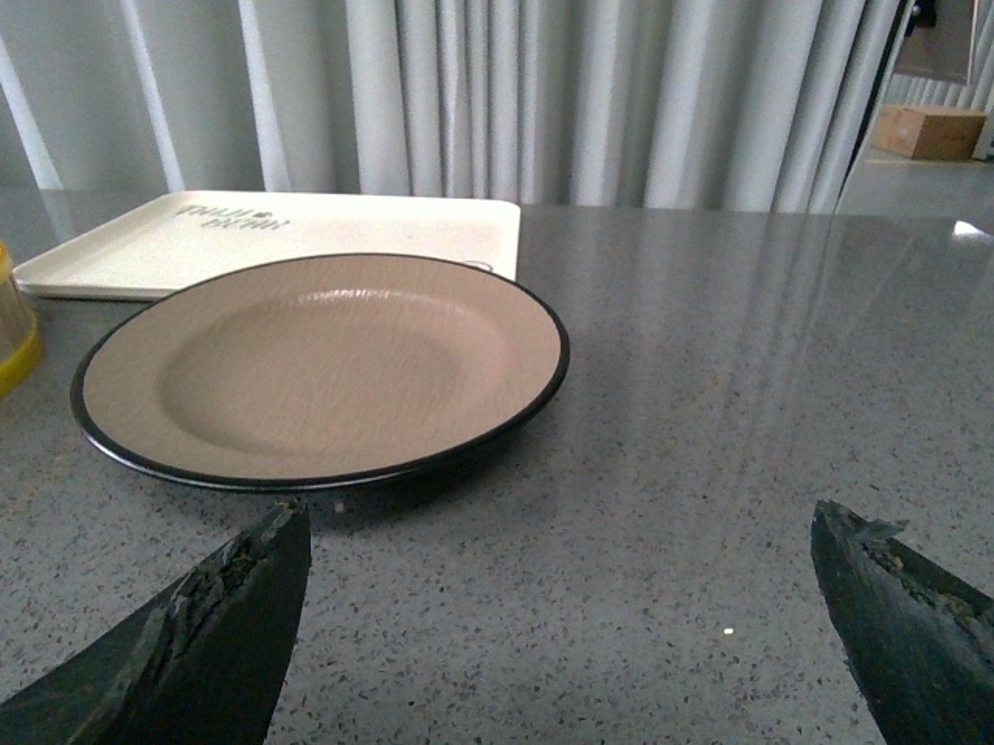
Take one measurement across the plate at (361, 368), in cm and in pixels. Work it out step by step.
Physical span ≈ 21.7 cm
Edges: (72, 403), (567, 341)
Span in the image = sqrt((567 - 72)^2 + (403 - 341)^2) = 499 px
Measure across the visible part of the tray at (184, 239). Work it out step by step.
Physical span ≈ 41.8 cm
Edges: (46, 253), (517, 225)
Span in the image = sqrt((517 - 46)^2 + (253 - 225)^2) = 472 px
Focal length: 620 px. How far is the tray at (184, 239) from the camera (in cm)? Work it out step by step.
Distance = focal length * physical span / span in the image = 620 * 41.8 / 472 = 54.9 cm
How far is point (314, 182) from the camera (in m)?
0.74
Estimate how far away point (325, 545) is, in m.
0.25
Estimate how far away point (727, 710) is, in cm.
19.5
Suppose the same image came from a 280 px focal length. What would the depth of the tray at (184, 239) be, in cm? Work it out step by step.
Distance = focal length * physical span / span in the image = 280 * 41.8 / 472 = 24.8 cm
